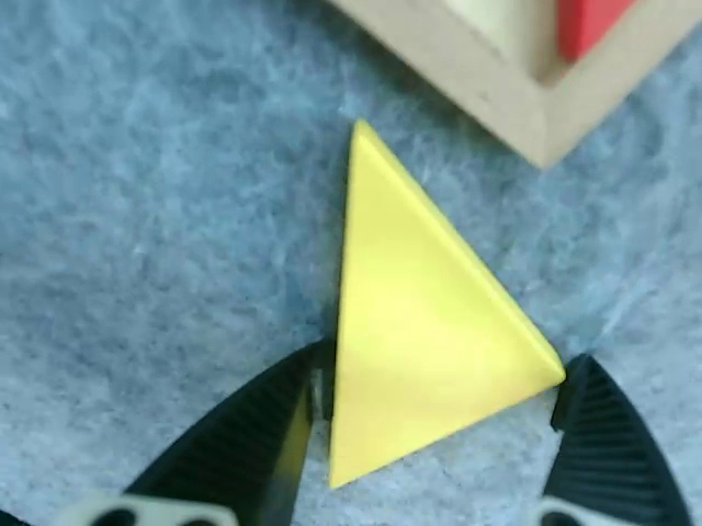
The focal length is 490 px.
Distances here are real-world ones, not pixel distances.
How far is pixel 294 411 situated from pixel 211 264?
35mm

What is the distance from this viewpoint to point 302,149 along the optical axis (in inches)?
3.54

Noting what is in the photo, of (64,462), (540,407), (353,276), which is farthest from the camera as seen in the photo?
(64,462)

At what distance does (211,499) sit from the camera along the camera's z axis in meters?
0.077

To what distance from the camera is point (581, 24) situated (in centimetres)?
6.7

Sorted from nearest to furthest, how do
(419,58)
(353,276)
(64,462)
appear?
(419,58)
(353,276)
(64,462)

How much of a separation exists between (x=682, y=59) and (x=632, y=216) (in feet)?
0.089

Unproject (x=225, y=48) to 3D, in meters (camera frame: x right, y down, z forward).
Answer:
(-0.023, -0.036, 0.082)

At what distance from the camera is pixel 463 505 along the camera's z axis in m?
0.140

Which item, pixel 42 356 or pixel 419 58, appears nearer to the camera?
pixel 419 58

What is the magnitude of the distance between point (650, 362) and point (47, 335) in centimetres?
13.8

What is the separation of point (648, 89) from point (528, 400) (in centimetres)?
7.2

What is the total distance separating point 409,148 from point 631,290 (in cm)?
5.4

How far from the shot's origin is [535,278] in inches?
3.93

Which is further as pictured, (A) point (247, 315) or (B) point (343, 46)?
(A) point (247, 315)

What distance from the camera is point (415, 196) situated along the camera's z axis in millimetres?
86

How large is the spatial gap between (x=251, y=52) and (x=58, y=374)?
0.313 feet

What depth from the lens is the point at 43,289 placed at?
0.364 feet

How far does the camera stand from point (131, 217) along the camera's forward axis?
9.9 cm

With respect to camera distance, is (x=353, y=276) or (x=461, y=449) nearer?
(x=353, y=276)

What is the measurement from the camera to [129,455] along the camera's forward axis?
0.139m

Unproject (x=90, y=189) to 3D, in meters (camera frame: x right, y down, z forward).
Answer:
(-0.053, -0.015, 0.097)

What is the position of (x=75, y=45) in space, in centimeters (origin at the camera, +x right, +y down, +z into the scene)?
(-4.9, -3.7, 8.3)
